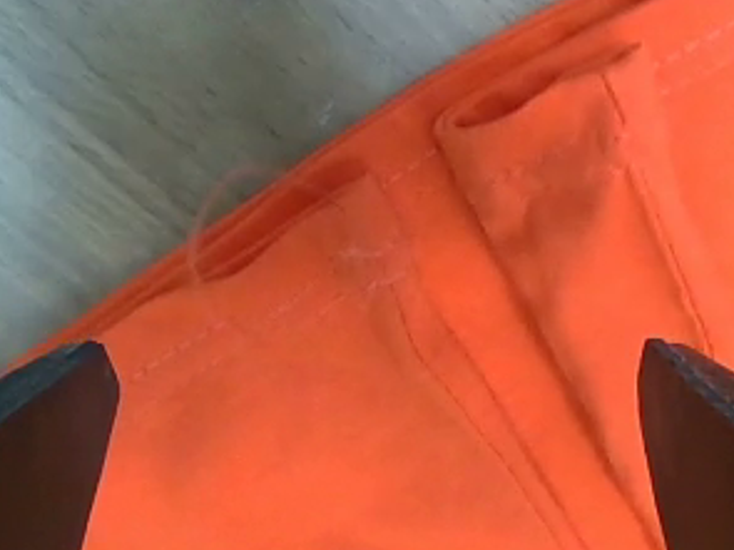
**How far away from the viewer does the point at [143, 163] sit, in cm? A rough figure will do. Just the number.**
18

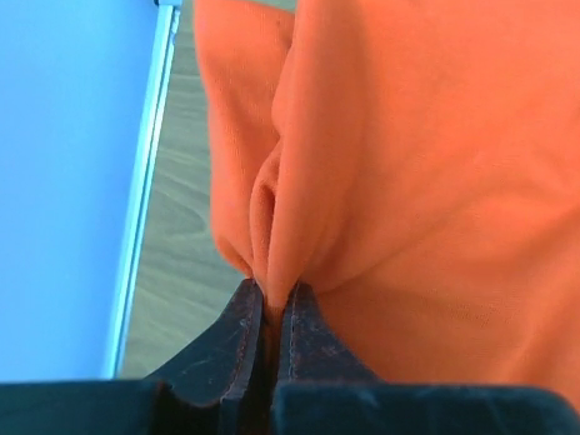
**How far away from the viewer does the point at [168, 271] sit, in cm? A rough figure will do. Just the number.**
26

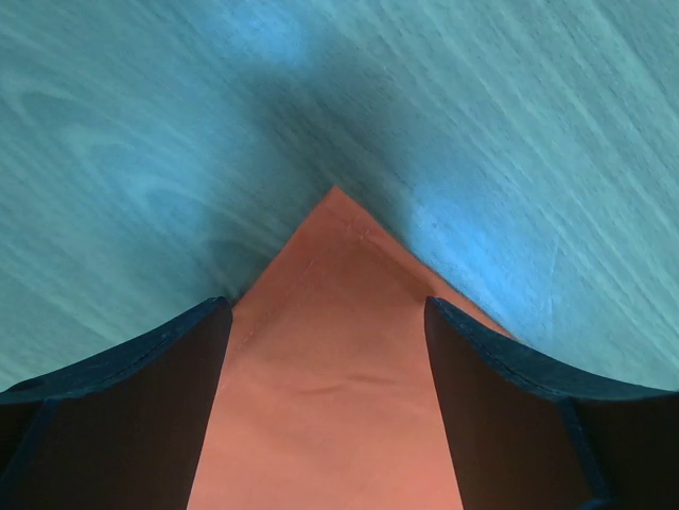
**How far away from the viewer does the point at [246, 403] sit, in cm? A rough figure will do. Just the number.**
17

